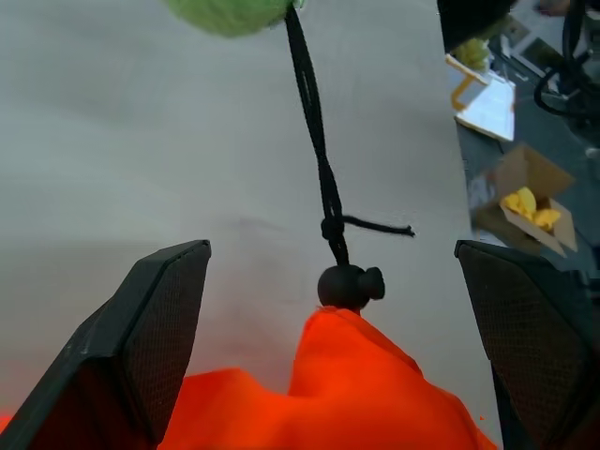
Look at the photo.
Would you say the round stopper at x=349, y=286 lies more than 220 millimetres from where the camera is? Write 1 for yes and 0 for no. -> 0
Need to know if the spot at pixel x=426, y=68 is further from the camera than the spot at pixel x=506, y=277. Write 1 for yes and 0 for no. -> 1
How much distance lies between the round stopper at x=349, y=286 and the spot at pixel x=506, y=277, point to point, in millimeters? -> About 41 millimetres
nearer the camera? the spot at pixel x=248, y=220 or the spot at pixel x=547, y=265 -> The spot at pixel x=547, y=265
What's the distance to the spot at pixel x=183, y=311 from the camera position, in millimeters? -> About 83 millimetres
